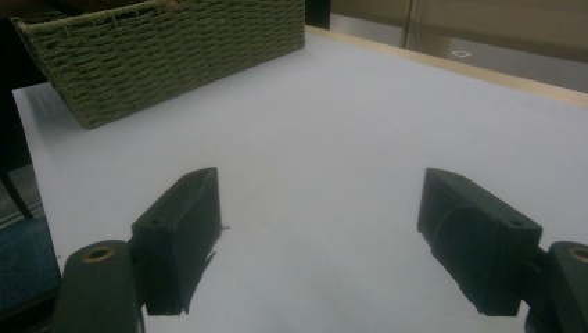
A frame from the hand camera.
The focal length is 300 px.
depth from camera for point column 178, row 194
Roughly 7.9 centimetres.

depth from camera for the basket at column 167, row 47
Roughly 39.2 centimetres.

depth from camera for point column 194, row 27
Roughly 40.5 centimetres.

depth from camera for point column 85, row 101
Roughly 35.6 centimetres.

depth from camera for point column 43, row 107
Roughly 43.1 centimetres.

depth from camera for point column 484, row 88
Roughly 40.6 centimetres.

